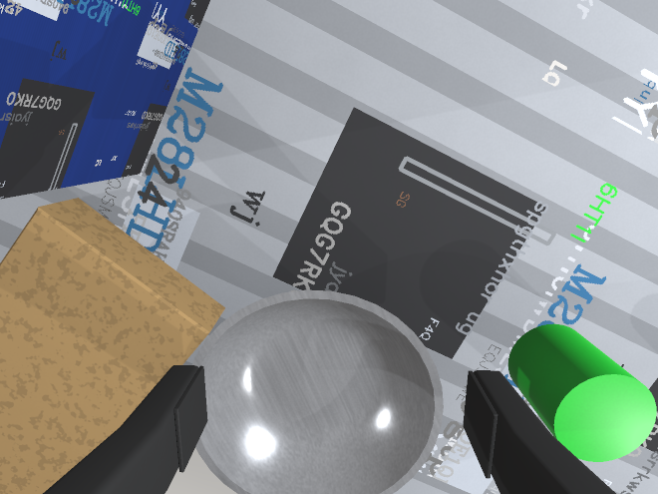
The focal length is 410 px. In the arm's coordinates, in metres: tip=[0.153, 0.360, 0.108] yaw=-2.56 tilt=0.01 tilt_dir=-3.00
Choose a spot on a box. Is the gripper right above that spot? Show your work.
Box: at (70, 347)
Spot straight below the gripper: (334, 353)
Gap right in the image ≈ -0.091 m
Gap up in the image ≈ 0.012 m
Image right, in the arm's axes = (cos(yaw), sin(yaw)) = (cos(-2.56), sin(-2.56)) = (-0.836, -0.549)
Image up, in the arm's axes = (-sin(yaw), cos(yaw)) = (0.549, -0.836)
Move = gap right · image right + gap up · image up = -0.091 · (-0.836, -0.549) + 0.012 · (0.549, -0.836) = (0.083, 0.040) m
Target = tip + move = (0.153, 0.360) + (0.083, 0.040) = (0.236, 0.400) m
Distance to move = √(0.083² + 0.040²) = 0.092 m
Lined up (within 0.02 m)? 0.092 ≥ 0.02, so no
